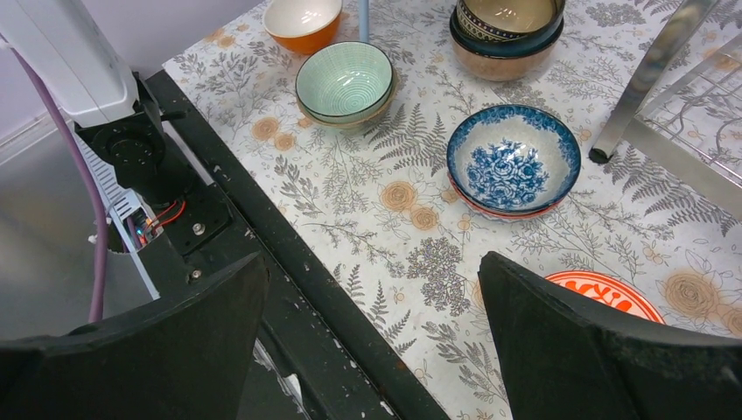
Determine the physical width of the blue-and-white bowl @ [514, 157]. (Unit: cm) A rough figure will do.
12

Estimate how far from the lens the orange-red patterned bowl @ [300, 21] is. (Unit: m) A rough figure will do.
0.55

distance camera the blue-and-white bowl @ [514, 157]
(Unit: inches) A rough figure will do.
16

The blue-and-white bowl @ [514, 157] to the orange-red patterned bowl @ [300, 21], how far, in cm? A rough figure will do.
37

